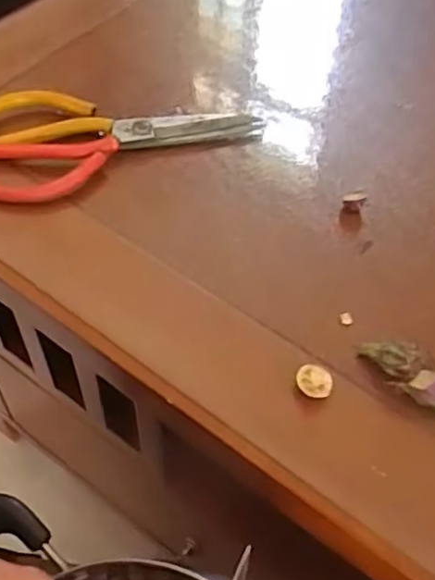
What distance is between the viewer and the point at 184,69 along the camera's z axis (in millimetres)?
558

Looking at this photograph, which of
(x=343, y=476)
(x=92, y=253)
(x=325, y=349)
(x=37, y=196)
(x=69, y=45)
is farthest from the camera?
(x=69, y=45)

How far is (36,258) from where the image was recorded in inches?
21.60

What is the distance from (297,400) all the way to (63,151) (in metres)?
0.252

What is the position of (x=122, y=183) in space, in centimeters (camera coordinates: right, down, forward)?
(-7.0, -7.5, 47.6)

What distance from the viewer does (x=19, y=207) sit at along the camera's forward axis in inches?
18.12

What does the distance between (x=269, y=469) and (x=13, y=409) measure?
45.7cm

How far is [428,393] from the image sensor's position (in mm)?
358

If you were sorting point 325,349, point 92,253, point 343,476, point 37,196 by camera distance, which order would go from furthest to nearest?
point 92,253 → point 37,196 → point 325,349 → point 343,476

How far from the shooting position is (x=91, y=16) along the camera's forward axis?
24.01 inches

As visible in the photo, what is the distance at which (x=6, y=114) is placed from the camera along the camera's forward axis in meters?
0.515

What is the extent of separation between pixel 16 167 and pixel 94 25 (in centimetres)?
18.5

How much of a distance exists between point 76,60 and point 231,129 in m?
0.164

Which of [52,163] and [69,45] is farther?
[69,45]

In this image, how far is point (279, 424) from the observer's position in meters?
0.360

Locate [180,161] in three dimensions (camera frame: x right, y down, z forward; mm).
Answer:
(-28, -93, 489)

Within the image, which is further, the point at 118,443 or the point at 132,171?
the point at 118,443

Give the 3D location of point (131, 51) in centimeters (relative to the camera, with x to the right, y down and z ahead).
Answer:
(-7.4, -20.0, 57.5)

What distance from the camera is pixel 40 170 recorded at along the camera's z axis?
1.589ft

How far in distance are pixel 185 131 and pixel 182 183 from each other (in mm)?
49

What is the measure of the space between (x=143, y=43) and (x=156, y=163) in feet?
0.490

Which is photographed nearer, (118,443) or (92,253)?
(92,253)

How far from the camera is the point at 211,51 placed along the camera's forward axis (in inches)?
22.53
